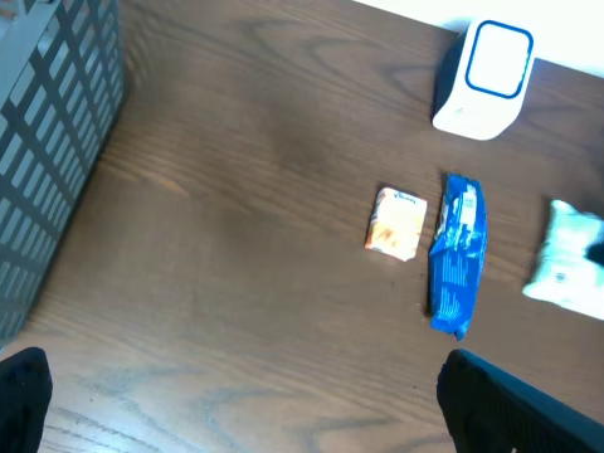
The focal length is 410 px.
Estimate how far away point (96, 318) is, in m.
0.43
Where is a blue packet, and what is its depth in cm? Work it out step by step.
Pixel: (461, 237)
Opposite edges: (440, 329), (474, 181)
Size in the image = √((474 − 440)² + (329 − 181)²) = 152 px
Real size ≈ 18.2 cm
Distance = focal length × real size ÷ size in the image = 410 × 18.2 ÷ 152 = 49.1 cm
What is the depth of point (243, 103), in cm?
51.9
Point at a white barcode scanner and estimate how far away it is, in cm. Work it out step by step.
Pixel: (486, 64)
Opposite edges: (439, 67), (525, 90)
Size in the image = √((525 − 439)² + (90 − 67)²) = 89 px
Real size ≈ 10.8 cm
Distance = focal length × real size ÷ size in the image = 410 × 10.8 ÷ 89 = 49.8 cm
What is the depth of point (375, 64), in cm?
55.6
